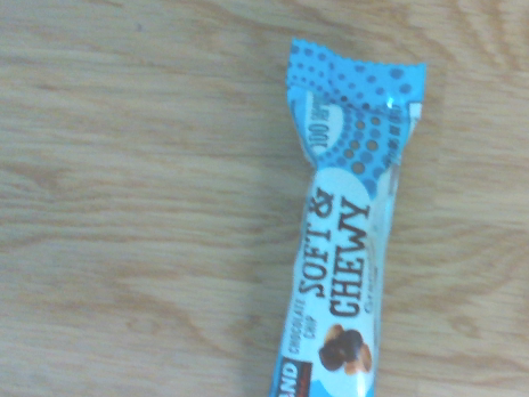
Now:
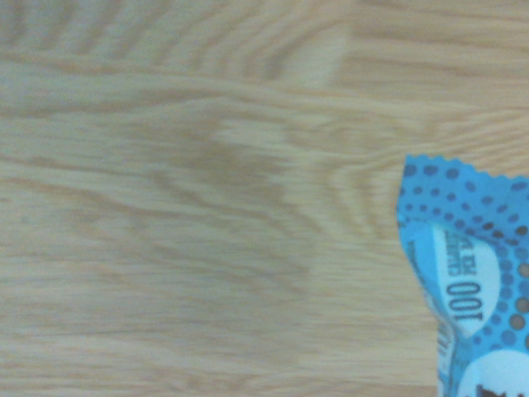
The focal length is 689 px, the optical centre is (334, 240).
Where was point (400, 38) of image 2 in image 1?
out of view
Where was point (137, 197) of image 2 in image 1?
[257, 10]
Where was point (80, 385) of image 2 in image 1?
[197, 206]
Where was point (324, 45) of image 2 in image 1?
out of view
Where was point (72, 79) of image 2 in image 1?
out of view
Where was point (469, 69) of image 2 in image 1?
out of view
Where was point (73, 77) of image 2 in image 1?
out of view
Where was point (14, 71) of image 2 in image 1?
out of view
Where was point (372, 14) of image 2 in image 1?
out of view
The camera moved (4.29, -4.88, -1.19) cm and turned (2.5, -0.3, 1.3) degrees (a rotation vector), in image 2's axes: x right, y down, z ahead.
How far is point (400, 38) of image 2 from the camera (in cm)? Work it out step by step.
Match in image 1: out of view, so can't triangulate
Depth ~ 25.1 cm
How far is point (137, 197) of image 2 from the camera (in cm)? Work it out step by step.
Match in image 1: (257, 10)
Lens distortion: small
Without the rotation = (257, 10) rotated by (-2.5, 0.3, -1.3) degrees = (257, 45)
Shift in y = 45 - 197 = -152 px
Pixels from centre = 45 - 240 = -195 px
Depth = (focal length * move down - pixels from centre * move ahead) / shift = (689 * (-4.88) - (-195) * (-1.19)) / (-152) = (-3362.32 - 232.05) / (-152) = -3594.37 / (-152) = 23.6 cm
